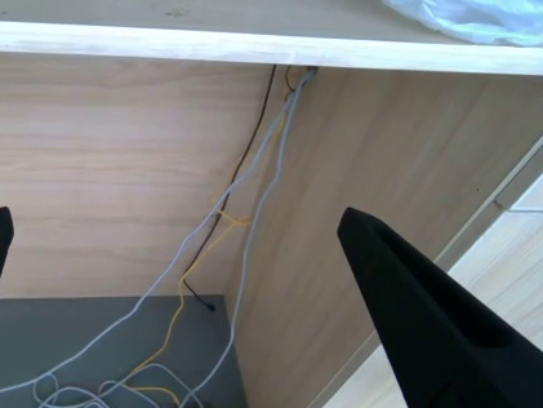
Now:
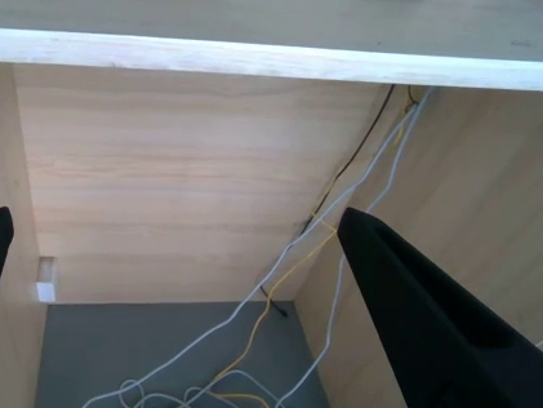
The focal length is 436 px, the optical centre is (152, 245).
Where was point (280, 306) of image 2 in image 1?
[206, 300]
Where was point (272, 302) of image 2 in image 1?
[197, 296]
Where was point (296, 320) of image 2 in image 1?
[223, 314]
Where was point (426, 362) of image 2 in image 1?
on the gripper
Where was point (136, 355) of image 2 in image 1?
[56, 348]
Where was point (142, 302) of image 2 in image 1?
[70, 296]
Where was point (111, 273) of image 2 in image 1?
[32, 265]
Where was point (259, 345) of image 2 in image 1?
[183, 339]
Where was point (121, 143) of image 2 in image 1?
[12, 135]
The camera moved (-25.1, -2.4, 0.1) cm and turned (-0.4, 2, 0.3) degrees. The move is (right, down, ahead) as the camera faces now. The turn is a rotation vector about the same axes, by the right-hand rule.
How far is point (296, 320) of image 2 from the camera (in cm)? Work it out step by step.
Same point in image 1: (223, 314)
Lens distortion: small
With the camera's turn undone = (223, 314) rotated by (0.4, -2, -0.3) degrees = (208, 310)
Parallax in x = 208 - 296 = -88 px
Pixels from centre = 208 - 152 = 56 px
Depth = (focal length * move right - pixels from centre * move ahead) / parallax = (436 * (-25.1) - 56 * 0.1) / (-88) = (-10943.6 - 5.6) / (-88) = -10949.2 / (-88) = 124.4 cm
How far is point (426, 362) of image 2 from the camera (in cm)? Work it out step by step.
Same point in image 1: it moves with the camera, so can't triangulate
Depth by eye ~ 8.9 cm
